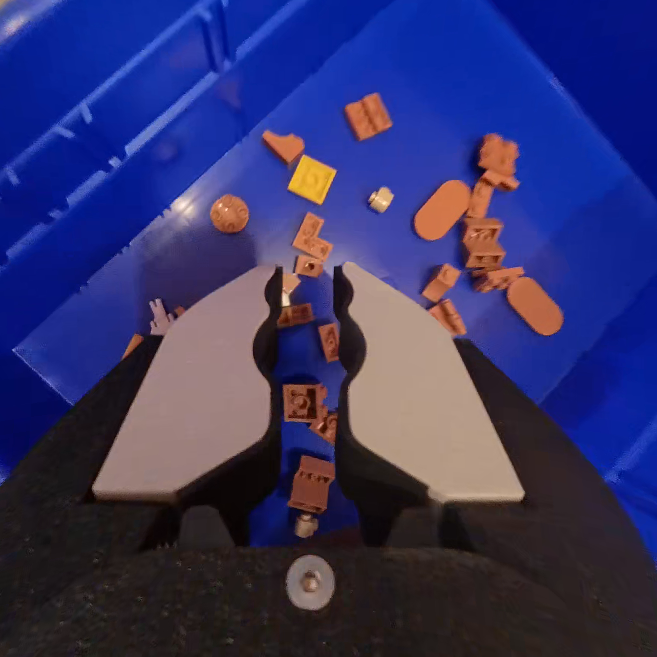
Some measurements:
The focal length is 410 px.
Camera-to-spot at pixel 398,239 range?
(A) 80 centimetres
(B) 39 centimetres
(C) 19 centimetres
C
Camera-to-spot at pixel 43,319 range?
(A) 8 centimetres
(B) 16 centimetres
B
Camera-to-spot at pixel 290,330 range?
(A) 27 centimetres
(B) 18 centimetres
B
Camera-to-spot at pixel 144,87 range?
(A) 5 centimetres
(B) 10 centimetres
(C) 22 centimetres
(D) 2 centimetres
B
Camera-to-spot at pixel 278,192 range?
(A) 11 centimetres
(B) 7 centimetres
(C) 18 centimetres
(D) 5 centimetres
C
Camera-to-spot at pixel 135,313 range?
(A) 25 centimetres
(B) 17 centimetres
B
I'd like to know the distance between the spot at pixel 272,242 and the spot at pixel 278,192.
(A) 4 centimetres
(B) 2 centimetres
B
